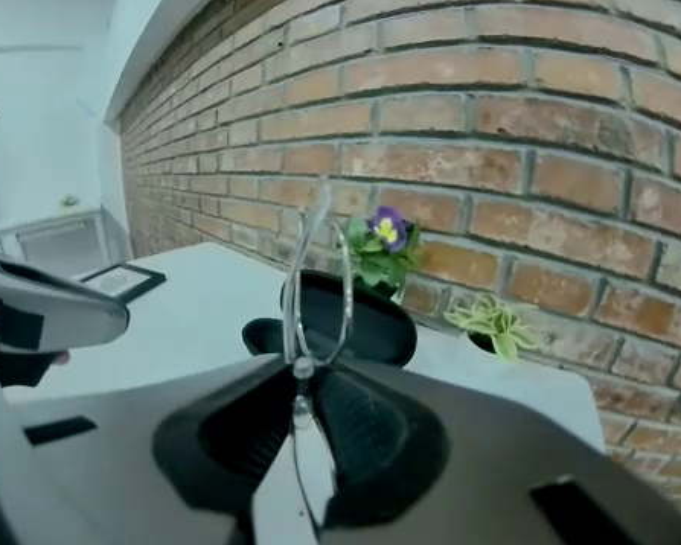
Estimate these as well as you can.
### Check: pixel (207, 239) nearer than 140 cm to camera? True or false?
true

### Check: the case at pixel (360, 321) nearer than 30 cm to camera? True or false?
true

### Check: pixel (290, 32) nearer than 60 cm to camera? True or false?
true

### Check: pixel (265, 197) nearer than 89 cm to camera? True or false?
true

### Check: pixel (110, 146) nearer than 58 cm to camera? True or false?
false

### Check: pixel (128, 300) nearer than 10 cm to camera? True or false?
false

